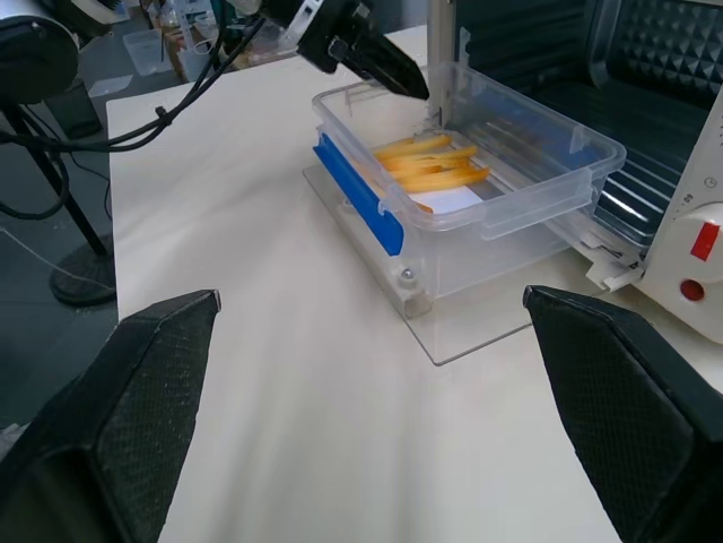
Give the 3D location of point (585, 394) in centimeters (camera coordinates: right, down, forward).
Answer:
(4.1, 2.2, 7.8)

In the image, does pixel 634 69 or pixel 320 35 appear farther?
pixel 634 69

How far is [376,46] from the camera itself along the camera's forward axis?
1.072ft

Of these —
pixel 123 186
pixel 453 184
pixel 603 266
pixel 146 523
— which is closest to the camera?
pixel 146 523

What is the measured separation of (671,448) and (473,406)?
0.652ft

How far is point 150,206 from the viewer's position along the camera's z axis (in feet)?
1.470

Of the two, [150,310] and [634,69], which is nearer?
[150,310]

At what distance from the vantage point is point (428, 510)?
0.211 m

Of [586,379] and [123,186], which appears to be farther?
[123,186]

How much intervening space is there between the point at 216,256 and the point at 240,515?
8.49 inches

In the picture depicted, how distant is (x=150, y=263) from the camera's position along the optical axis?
38.0 cm

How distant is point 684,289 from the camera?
0.249 m

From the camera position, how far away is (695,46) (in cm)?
39.1

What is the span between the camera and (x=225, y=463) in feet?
0.790

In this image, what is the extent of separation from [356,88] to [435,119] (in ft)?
0.323

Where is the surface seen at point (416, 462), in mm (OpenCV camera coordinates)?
(31, 100, 229)

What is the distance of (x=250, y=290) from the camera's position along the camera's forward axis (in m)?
0.342

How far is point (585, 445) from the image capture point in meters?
0.077

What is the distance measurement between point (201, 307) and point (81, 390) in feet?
0.106

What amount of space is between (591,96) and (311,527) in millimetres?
452

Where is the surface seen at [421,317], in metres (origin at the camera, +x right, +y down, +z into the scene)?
(0.045, 0.032, 0.300)

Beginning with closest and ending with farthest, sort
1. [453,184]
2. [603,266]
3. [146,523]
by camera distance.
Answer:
[146,523]
[603,266]
[453,184]

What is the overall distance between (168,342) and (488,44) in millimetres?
416
